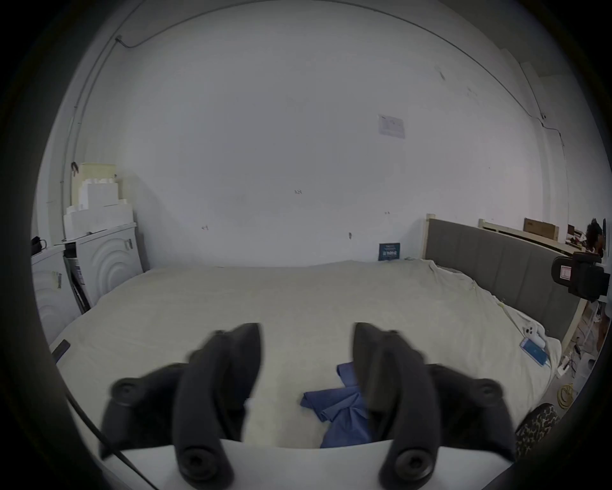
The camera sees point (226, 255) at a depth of 45.5in.
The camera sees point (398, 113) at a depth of 39.2in.
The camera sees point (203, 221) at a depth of 43.1in.
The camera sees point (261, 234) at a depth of 45.0in.
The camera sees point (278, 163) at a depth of 41.2in.
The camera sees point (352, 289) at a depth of 31.5in.
